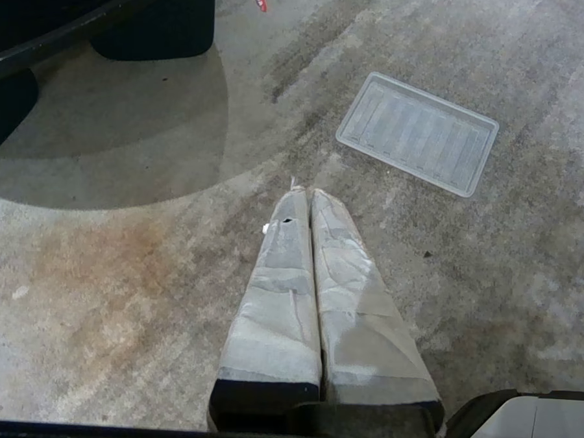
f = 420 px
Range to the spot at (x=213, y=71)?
The distance between the lens and the spot at (x=213, y=71) is 86.0 cm.
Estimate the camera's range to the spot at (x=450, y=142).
Along the camera's viewing axis, the spot at (x=450, y=142) is 81.4 cm out.
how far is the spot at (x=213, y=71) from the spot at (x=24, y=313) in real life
A string stretched from the spot at (x=24, y=313) to the spot at (x=213, y=71) would measure 57.1 cm.
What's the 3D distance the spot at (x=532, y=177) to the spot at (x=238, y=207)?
The Euclidean distance from the spot at (x=532, y=177) to the spot at (x=238, y=207) measures 54.0 cm.
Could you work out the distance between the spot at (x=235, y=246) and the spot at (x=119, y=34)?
The real-world distance between the spot at (x=235, y=246) and the spot at (x=119, y=34) is approximately 47.1 cm.
